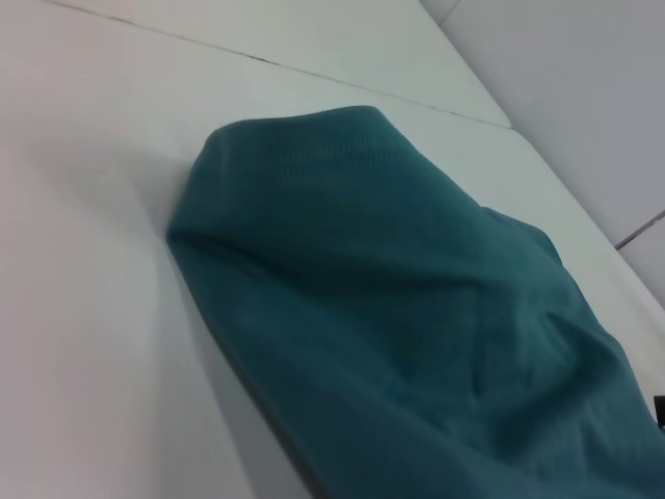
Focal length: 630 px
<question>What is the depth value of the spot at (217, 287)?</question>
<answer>25.7 centimeters</answer>
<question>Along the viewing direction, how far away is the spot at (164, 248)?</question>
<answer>26.2 centimeters</answer>
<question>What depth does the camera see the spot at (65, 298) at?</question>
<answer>21.7 centimeters</answer>
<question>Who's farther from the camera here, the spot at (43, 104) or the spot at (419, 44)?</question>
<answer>The spot at (419, 44)</answer>
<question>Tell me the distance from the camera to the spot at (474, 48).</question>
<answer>86.3 centimeters</answer>
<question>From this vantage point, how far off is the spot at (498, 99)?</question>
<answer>84.5 centimeters</answer>
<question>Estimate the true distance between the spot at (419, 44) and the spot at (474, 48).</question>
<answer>14.9 centimeters</answer>
